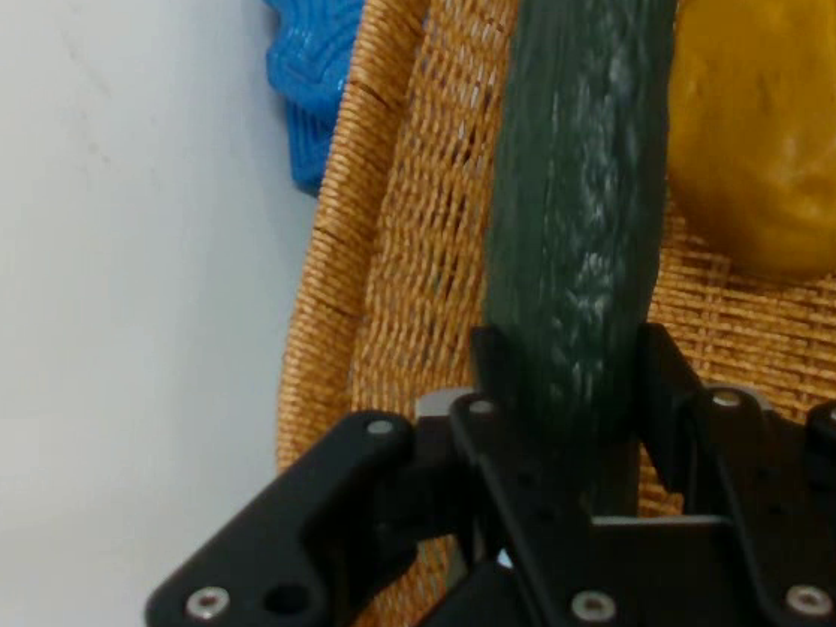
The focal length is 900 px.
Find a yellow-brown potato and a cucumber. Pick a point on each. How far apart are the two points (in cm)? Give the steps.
Yellow-brown potato: at (781, 112), depth ≈ 23.1 cm
Cucumber: at (586, 186), depth ≈ 17.6 cm
Difference in the image plane ≈ 6.3 cm
Depth difference = 23.1 − 17.6 = 5.5 cm
Straight-line distance = √(difference in the image plane² + depth difference²) = √(6.3² + 5.5²) = 8.4 cm
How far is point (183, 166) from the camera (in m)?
0.441
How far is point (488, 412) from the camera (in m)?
0.144
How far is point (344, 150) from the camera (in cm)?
27.0
